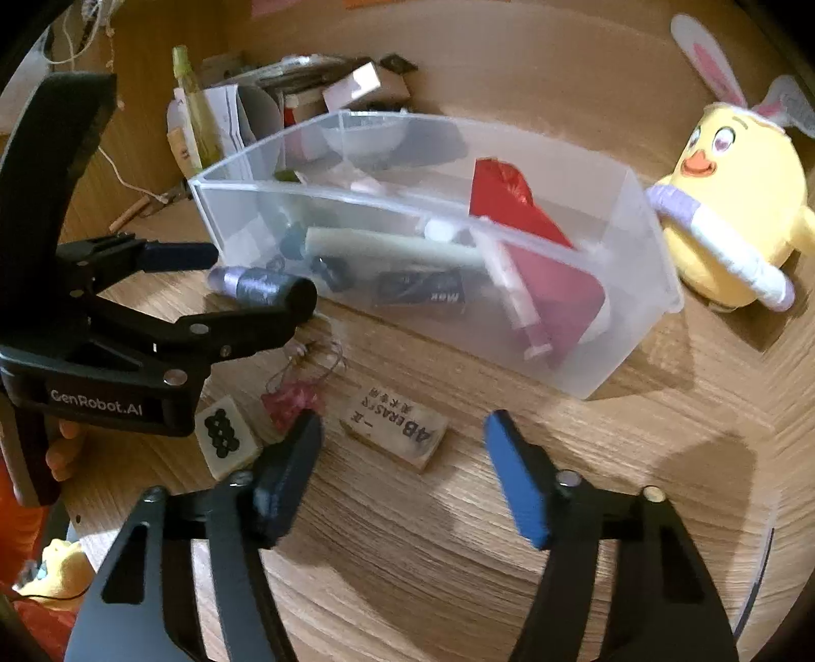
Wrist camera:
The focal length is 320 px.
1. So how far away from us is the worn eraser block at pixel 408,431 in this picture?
12.2 cm.
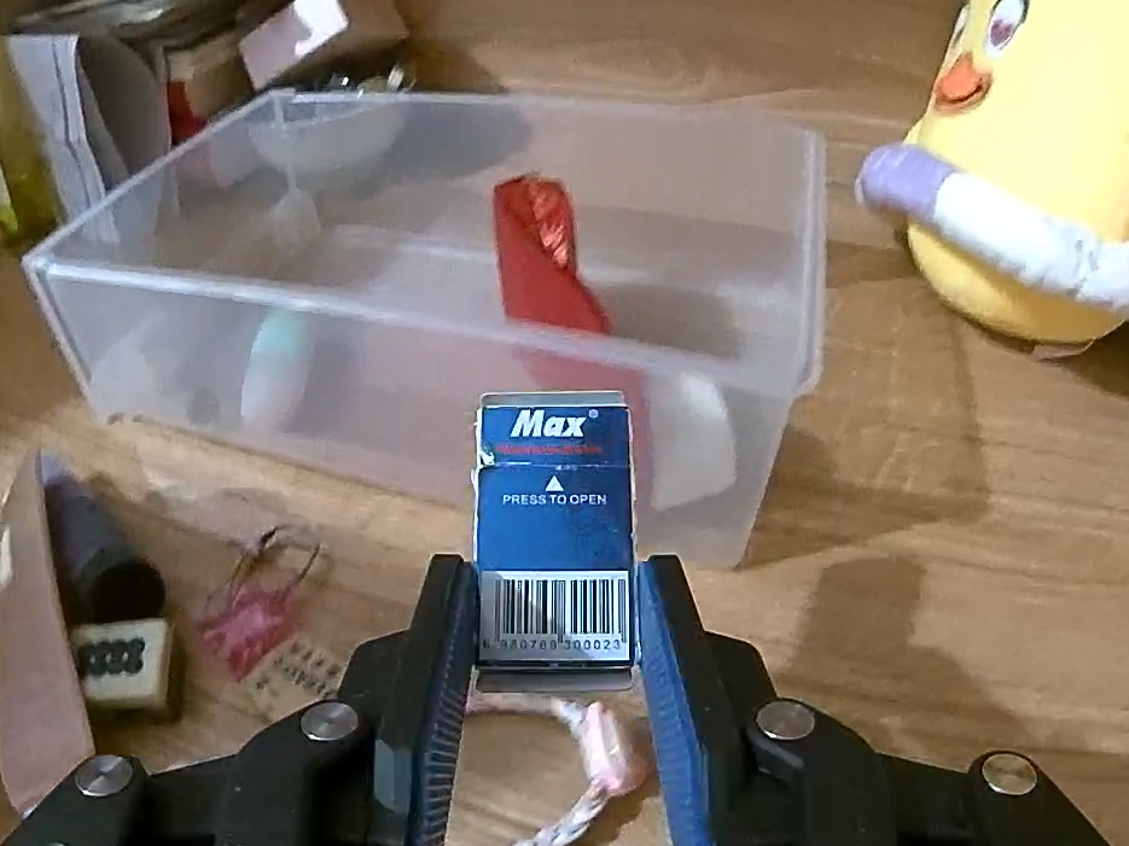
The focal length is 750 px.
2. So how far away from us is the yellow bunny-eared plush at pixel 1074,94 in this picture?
19.5 cm.
